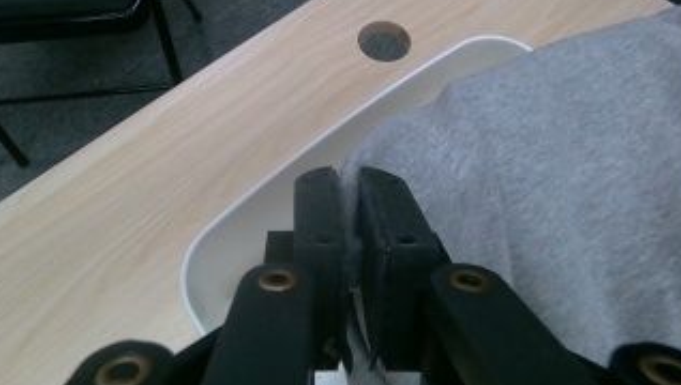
[request] Order the spot at <240, 122> and the spot at <26, 127> by distance to the camera: which is closest?
[reply] the spot at <240, 122>
[request] Order the spot at <161, 93> and the tub @ <277, 210> by distance to the camera: which is closest?
[reply] the tub @ <277, 210>
[request] Order the spot at <20, 311> and the spot at <371, 73> by distance to the camera: which is closest?
[reply] the spot at <20, 311>
[request] Order the spot at <93, 22> and the spot at <97, 341> by distance to the camera: which is closest?
[reply] the spot at <97, 341>
